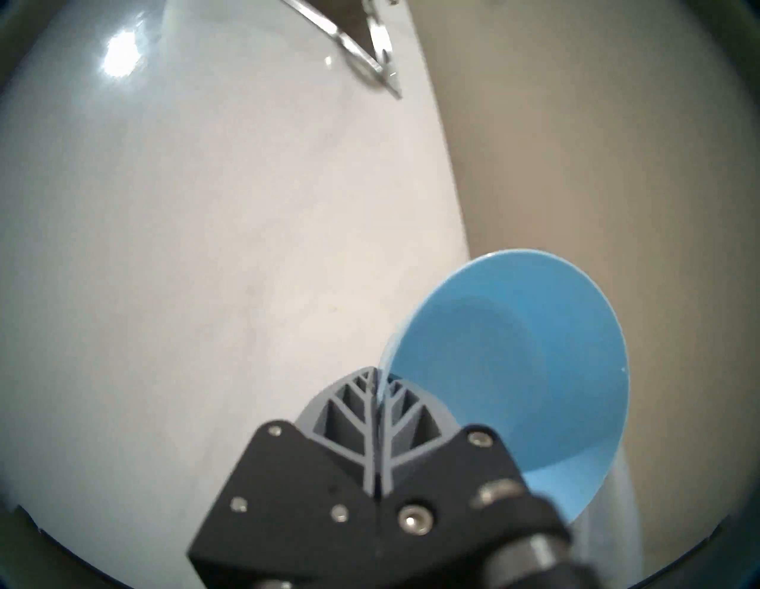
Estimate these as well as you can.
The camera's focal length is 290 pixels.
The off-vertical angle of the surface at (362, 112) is 90 deg.
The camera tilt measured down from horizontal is 31 deg.
